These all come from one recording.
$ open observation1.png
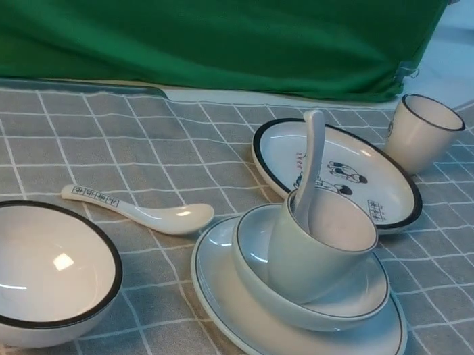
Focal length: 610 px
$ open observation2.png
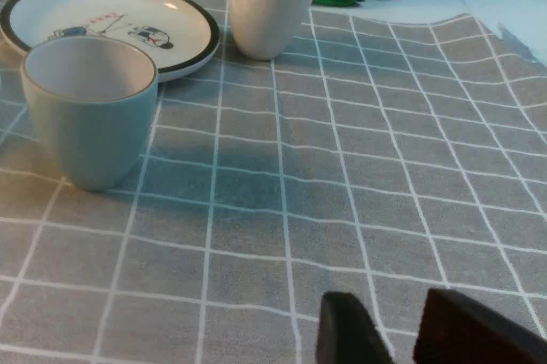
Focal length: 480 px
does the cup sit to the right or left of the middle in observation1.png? right
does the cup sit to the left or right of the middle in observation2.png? left
